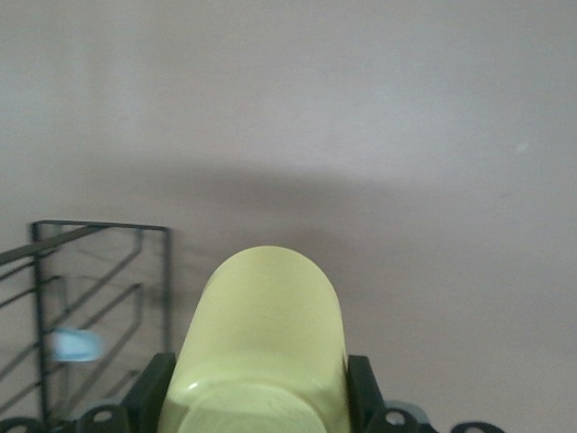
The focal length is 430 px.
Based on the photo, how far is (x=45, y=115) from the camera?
0.388 meters

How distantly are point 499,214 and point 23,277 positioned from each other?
448mm

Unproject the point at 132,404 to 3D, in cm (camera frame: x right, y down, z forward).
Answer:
(-4.5, 5.4, 12.2)

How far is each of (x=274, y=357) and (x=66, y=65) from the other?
1.198 ft

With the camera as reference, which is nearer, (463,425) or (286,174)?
(463,425)

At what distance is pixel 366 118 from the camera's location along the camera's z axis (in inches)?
14.53

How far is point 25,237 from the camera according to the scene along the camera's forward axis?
15.97 inches

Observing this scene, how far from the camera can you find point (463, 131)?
36.5 cm

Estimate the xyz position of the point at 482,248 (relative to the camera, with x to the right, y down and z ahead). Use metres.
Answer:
(0.174, 0.029, 0.378)

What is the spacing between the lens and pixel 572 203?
366mm

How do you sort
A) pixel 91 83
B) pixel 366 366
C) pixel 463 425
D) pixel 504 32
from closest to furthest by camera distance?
pixel 463 425, pixel 366 366, pixel 504 32, pixel 91 83

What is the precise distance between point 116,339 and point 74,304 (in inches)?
2.08

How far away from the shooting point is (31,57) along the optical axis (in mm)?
381

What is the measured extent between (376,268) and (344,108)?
145 millimetres

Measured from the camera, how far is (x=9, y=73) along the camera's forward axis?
0.385 m

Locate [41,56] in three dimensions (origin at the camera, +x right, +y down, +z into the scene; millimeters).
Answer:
(-221, -143, 381)

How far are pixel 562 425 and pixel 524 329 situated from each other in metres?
0.104

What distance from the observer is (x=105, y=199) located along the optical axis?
1.298ft

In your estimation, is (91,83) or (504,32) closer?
(504,32)

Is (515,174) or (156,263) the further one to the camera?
(156,263)

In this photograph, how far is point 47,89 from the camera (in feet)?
1.262

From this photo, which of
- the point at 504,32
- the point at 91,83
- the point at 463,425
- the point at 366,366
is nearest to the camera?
the point at 463,425

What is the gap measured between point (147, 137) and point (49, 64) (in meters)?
0.109
